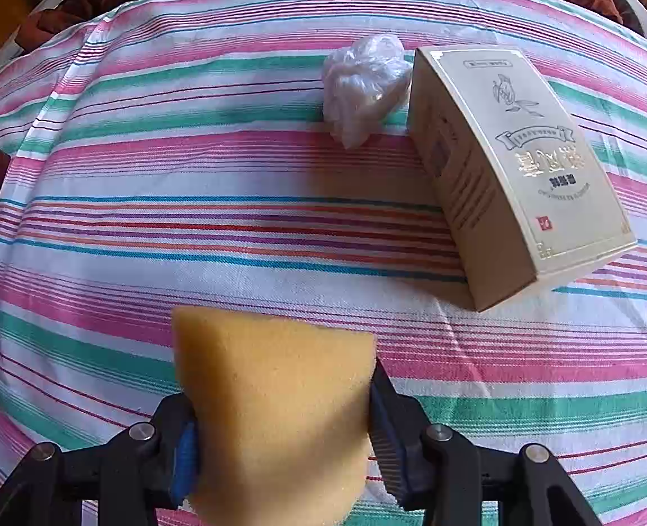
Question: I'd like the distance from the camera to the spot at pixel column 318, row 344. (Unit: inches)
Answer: 3.4

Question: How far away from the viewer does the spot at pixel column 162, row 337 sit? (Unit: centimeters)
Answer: 13.1

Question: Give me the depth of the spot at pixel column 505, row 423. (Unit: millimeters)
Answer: 110

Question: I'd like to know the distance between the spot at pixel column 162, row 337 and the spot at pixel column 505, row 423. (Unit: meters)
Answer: 0.143

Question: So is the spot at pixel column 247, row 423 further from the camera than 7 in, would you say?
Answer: no

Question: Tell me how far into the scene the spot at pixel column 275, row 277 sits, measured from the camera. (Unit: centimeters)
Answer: 13.7

